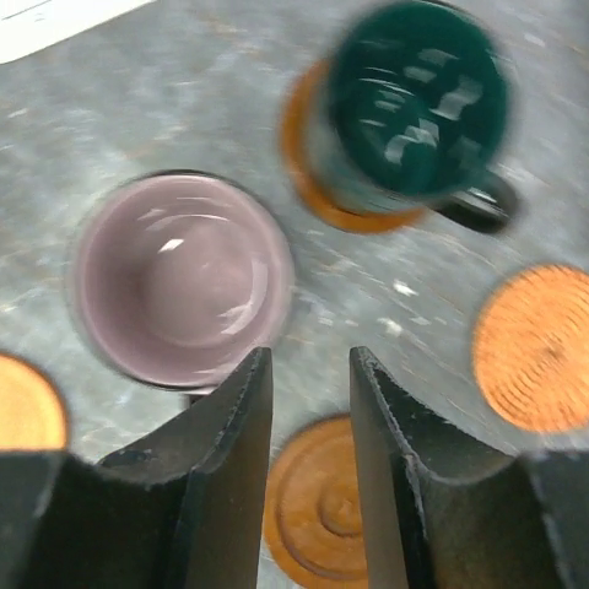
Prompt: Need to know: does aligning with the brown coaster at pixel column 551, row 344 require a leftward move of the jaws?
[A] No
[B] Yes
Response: A

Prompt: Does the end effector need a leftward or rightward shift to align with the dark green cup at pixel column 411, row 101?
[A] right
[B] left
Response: A

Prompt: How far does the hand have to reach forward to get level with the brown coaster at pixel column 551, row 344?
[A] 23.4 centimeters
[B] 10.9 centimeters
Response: B

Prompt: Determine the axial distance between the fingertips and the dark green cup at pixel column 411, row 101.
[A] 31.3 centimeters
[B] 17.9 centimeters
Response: B

